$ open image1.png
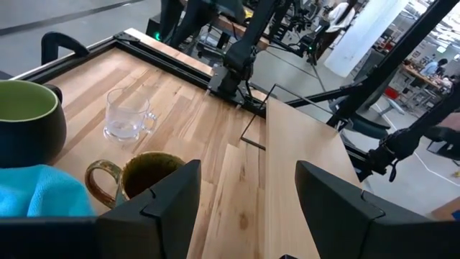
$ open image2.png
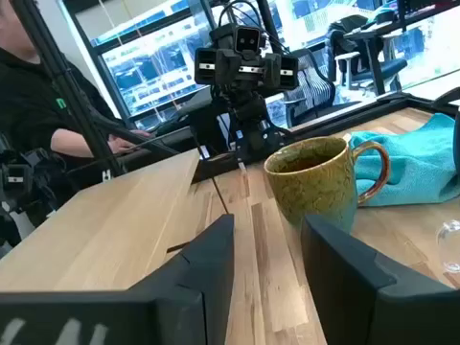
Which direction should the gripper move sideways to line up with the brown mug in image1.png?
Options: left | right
left
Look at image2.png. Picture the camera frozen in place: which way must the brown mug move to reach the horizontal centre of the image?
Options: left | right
left
